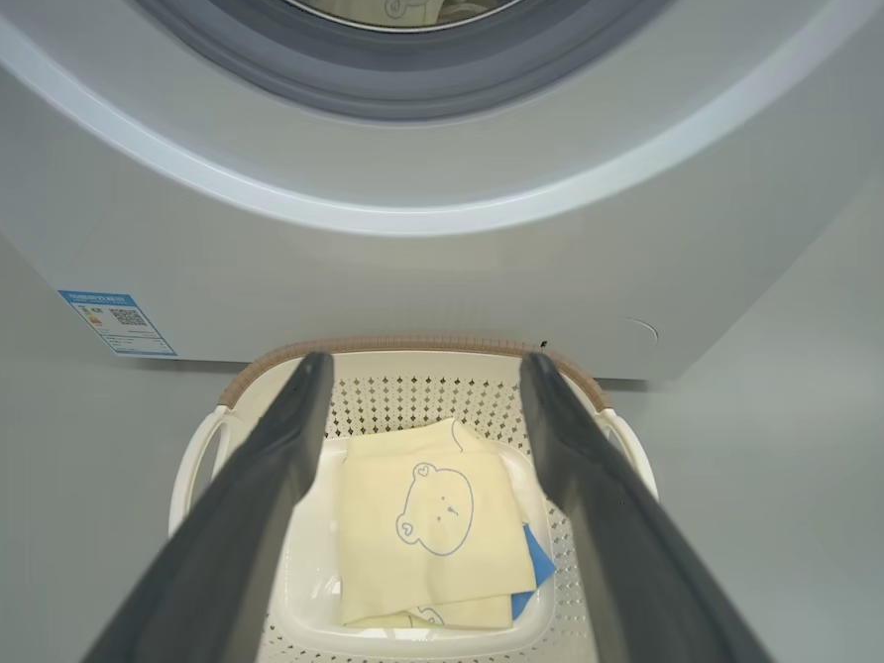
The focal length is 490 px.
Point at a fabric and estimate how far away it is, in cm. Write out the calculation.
Position in the image: (433, 545)
Endpoints: (338, 528), (521, 521)
Apparent size = sqrt((521 - 338)**2 + (528 - 521)**2) = 183 px
Actual size ~ 15.7 cm
Depth = focal length * actual size / apparent size = 490 * 15.7 / 183 = 42.0 cm
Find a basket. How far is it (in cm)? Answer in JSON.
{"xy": [415, 382], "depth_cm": 40.8}
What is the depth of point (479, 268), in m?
0.352
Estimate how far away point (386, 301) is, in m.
0.390
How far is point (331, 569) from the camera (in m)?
0.404
